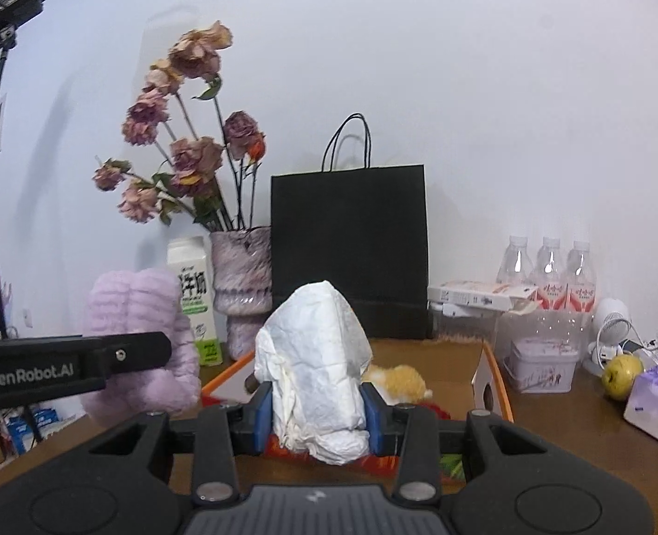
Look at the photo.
**Question:** Tell me how far into the scene point 506,73 sits, measured from the camera. Give it in centimetres. Tell me briefly.
**Answer:** 49.3 centimetres, roughly.

**Question:** Check if point 209,464 is closer to camera than point 156,43. Write 1 for yes and 0 for no.
**Answer:** 1

**Question:** Quick one: point 480,225 nearer the lens than point 574,465? Write 1 for yes and 0 for no.
**Answer:** 0

**Question:** For this image, is point 142,437 less than 11 centimetres away from the camera? Write 1 for yes and 0 for no.
**Answer:** 1

**Question:** Determine the distance from point 156,43 to point 506,73. Give it in centimetres. Tell me briefly.
**Answer:** Somewhere around 83.6 centimetres.

**Question:** What is the direct line distance between point 209,464 and point 480,225, in centimetres? Tell me briefly.
**Answer:** About 58.4 centimetres apart.

**Question:** How far is point 409,317 from me, looking through this camera, in centimetres? Tell me briefly.
**Answer:** Maybe 49.5 centimetres.

